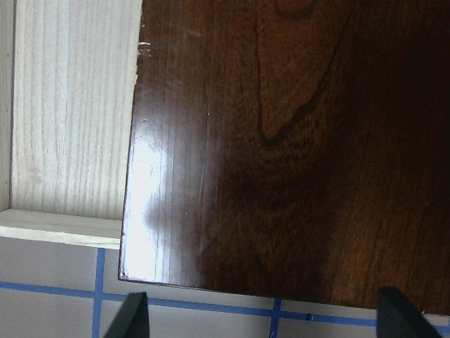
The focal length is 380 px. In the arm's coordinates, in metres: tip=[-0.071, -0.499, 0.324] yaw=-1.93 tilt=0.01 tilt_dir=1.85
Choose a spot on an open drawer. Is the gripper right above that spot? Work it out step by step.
Open drawer: at (74, 97)
Spot straight below the gripper: (248, 224)
Offset right in the image ≈ -0.179 m
Offset up in the image ≈ 0.103 m
Image right, in the arm's axes = (cos(yaw), sin(yaw)) = (cos(-1.93), sin(-1.93)) = (-0.352, -0.936)
Image up, in the arm's axes = (-sin(yaw), cos(yaw)) = (0.936, -0.352)
Move = offset right · image right + offset up · image up = -0.179 · (-0.352, -0.936) + 0.103 · (0.936, -0.352) = (0.159, 0.131) m
Target = tip + move = (-0.071, -0.499) + (0.159, 0.131) = (0.088, -0.368) m
Distance to move = √(0.159² + 0.131²) = 0.206 m
Lined up (within 0.02 m)? 0.206 ≥ 0.02, so no
